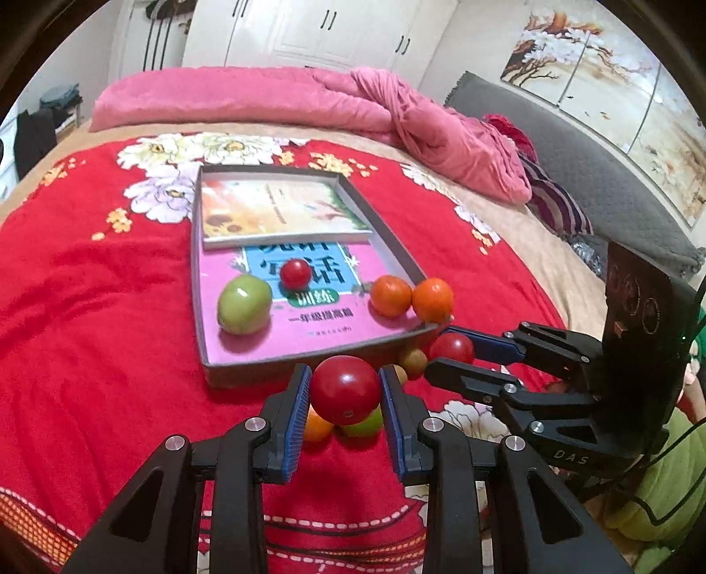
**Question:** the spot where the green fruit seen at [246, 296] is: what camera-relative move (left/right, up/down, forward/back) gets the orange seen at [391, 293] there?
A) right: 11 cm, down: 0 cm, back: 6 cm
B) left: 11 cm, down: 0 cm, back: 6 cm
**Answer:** B

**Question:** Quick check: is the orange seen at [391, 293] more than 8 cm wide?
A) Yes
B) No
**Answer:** B

